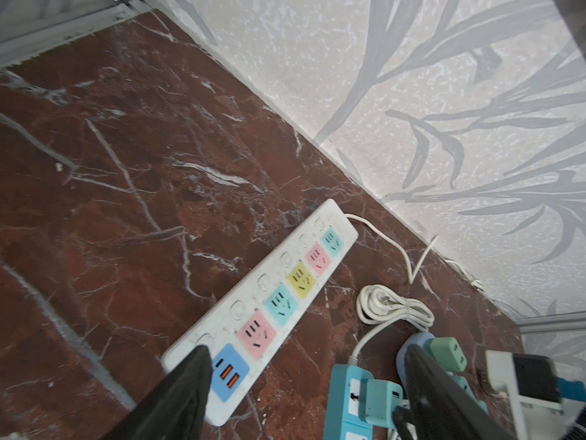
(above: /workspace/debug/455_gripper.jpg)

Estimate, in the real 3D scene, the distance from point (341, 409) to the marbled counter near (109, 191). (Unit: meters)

0.344

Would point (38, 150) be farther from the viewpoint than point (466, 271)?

No

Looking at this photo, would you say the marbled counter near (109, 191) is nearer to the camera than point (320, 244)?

Yes

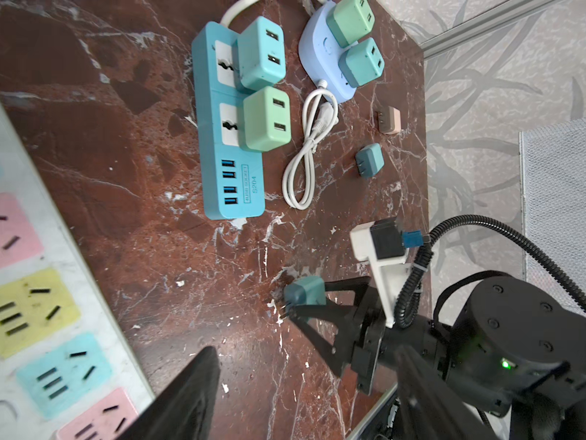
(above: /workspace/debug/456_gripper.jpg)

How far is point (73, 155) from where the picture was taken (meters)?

0.182

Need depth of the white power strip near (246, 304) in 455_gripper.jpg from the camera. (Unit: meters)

0.272

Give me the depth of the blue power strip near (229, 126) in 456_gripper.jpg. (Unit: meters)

0.228

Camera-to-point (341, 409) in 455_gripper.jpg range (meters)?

0.286

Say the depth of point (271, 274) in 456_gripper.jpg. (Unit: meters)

0.294

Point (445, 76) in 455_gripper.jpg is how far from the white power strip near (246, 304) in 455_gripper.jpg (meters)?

0.427

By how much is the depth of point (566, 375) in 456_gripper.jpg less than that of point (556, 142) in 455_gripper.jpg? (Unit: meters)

0.243

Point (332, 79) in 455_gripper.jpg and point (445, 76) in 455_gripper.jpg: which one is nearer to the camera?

point (445, 76) in 455_gripper.jpg

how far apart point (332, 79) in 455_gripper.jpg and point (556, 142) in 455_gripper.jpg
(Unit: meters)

0.386

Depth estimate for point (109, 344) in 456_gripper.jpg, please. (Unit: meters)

0.170

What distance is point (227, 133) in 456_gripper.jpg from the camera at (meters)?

0.224

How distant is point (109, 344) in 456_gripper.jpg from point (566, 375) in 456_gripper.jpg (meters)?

0.285

